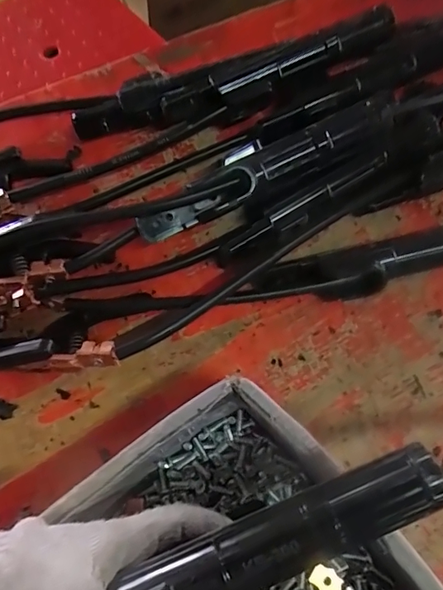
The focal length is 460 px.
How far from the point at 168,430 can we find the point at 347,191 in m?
0.21

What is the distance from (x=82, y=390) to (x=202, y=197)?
15.8 centimetres

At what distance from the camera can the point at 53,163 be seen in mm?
368

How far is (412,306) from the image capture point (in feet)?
1.09

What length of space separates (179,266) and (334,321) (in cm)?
11.7

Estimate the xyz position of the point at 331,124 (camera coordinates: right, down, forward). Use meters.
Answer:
(0.077, -0.120, 0.326)

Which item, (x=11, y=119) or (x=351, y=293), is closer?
(x=351, y=293)

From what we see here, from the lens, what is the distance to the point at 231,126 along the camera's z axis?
378 millimetres

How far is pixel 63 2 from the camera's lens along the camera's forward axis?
0.76 metres

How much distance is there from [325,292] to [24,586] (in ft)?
0.78

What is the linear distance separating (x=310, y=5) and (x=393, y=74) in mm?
121

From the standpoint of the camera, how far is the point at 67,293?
1.056 ft

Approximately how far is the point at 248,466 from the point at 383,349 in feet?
0.41

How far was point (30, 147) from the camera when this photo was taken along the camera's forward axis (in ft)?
1.25

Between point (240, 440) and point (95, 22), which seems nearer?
point (240, 440)

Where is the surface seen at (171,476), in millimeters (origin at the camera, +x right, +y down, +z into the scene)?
(-31, 112, 286)

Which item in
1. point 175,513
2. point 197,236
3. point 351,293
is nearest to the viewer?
point 175,513

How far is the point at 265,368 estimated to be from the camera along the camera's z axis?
1.058 ft

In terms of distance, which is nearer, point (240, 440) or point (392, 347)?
point (240, 440)

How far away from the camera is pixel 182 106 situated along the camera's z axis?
0.35m

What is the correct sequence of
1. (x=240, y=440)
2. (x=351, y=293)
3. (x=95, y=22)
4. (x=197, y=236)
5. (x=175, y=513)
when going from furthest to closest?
(x=95, y=22) → (x=197, y=236) → (x=351, y=293) → (x=240, y=440) → (x=175, y=513)

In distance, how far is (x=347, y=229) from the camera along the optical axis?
1.158ft

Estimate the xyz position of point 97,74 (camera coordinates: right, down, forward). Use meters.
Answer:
(-0.110, -0.195, 0.411)
